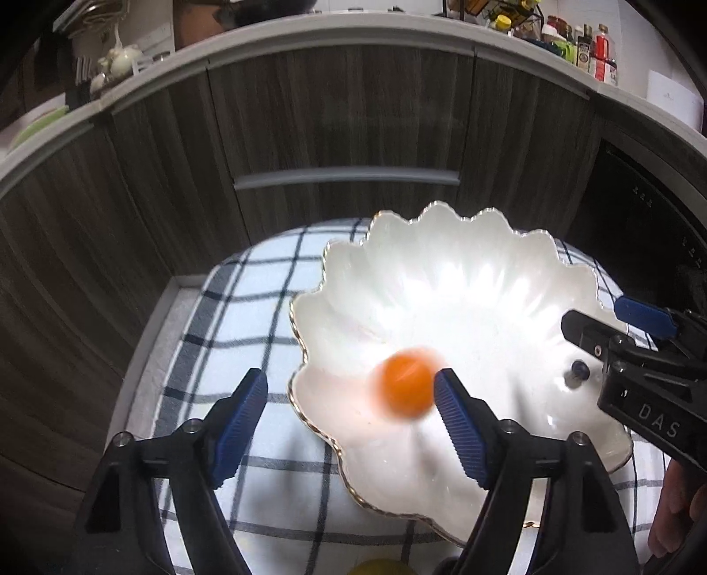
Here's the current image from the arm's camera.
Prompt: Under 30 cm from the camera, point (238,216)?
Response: no

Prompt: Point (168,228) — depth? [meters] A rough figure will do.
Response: 0.72 m

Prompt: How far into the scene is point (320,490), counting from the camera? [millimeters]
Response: 152 mm

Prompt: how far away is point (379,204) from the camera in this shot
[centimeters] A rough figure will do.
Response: 67 cm

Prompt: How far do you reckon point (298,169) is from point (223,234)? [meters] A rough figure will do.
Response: 0.32 m

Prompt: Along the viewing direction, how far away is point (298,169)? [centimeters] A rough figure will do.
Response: 60 cm

